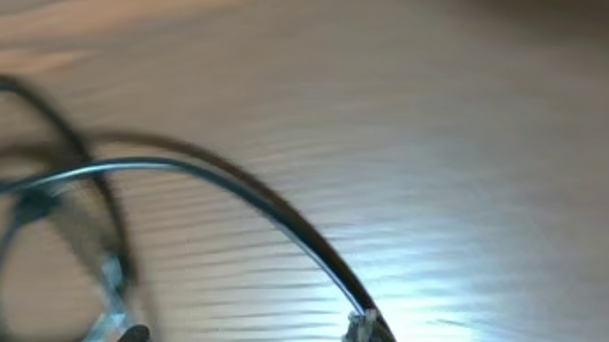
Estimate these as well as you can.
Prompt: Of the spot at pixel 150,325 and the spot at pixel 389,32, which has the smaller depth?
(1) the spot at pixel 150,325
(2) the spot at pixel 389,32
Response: (2) the spot at pixel 389,32

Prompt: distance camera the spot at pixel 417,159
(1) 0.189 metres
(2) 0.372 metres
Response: (1) 0.189 metres

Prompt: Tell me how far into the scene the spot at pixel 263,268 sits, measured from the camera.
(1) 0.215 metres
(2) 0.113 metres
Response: (1) 0.215 metres

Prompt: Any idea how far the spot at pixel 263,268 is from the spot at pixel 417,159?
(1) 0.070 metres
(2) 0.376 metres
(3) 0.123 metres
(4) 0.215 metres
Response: (1) 0.070 metres

